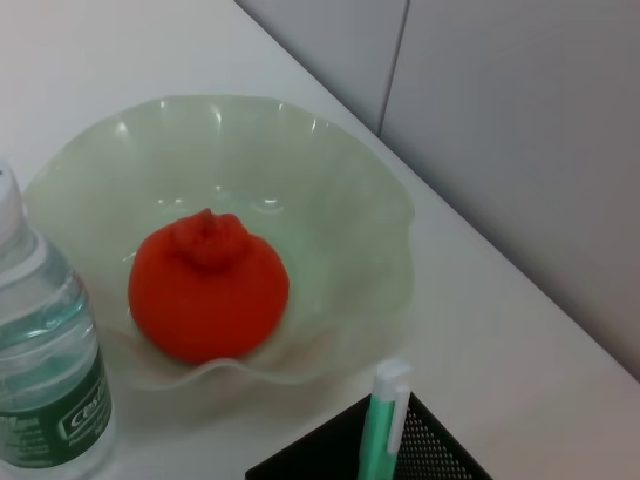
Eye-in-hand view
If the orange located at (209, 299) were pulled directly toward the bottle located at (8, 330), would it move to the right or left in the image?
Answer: Left
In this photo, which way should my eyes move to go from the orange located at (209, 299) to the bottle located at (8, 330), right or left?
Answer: Left
